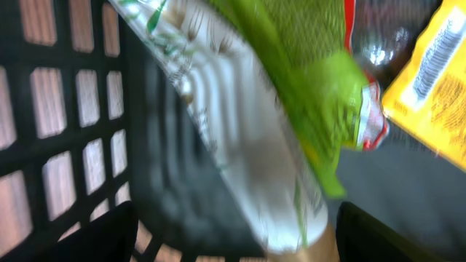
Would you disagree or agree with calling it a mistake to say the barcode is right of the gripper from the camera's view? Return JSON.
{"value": "disagree"}
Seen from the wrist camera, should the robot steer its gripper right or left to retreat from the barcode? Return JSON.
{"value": "left"}
